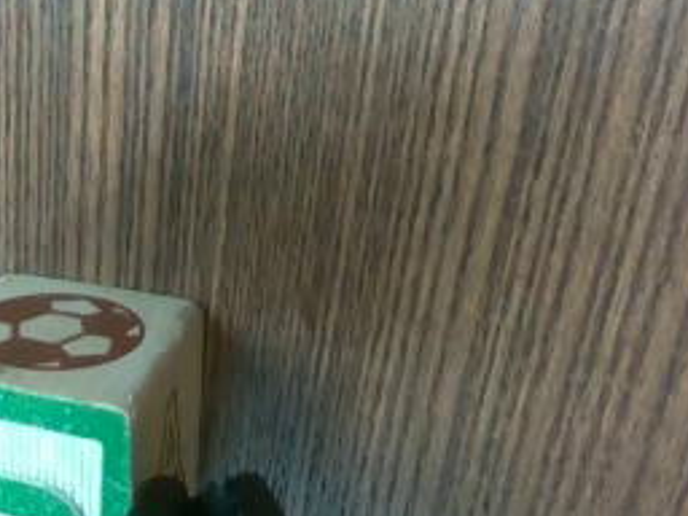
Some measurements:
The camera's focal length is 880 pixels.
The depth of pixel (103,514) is 3.5 inches.
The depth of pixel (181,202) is 4.3 inches.
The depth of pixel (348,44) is 4.0 inches.
